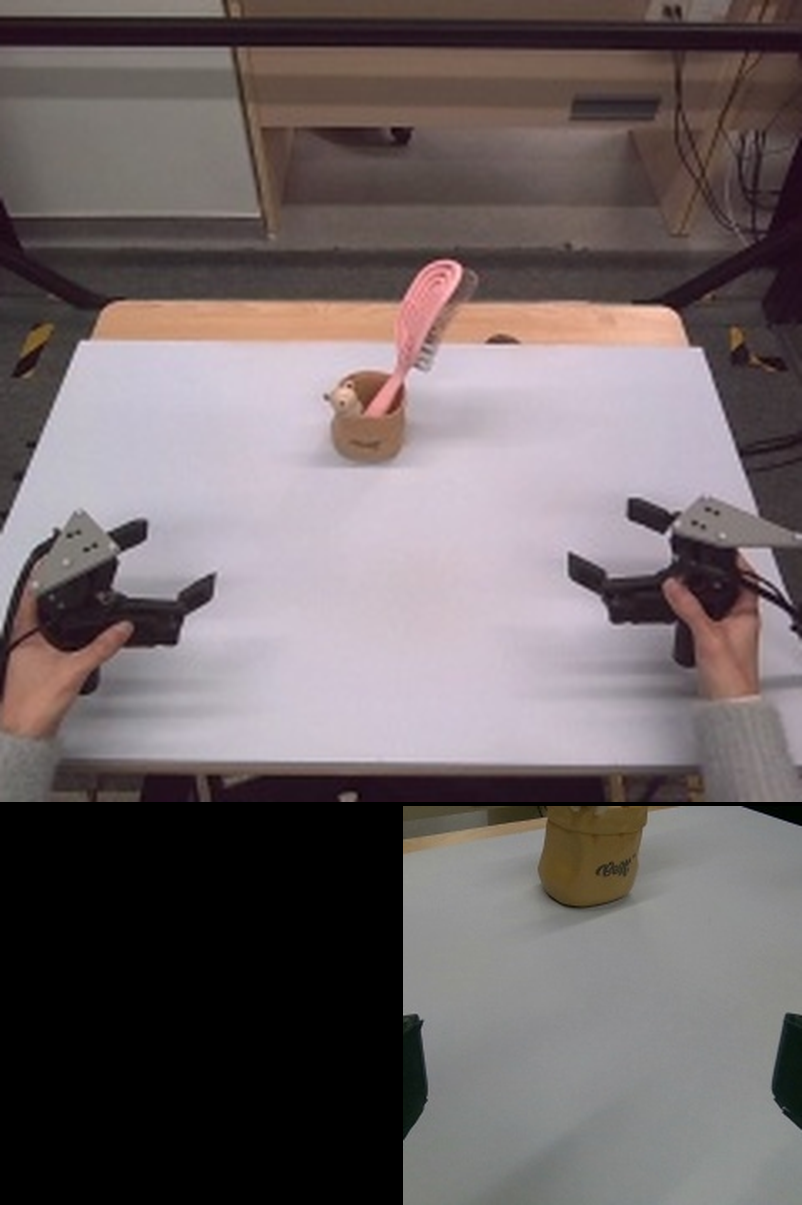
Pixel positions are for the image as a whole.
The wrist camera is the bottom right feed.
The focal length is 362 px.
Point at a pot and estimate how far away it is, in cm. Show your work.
Pixel: (592, 853)
Edges: (541, 856), (637, 856)
Size in the image = 637 − 541 = 96 px
Actual size ≈ 7.9 cm
Depth = focal length × actual size ÷ size in the image = 362 × 7.9 ÷ 96 = 29.8 cm
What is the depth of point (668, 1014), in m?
0.217
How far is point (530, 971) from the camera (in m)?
0.238
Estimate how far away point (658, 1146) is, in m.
0.156
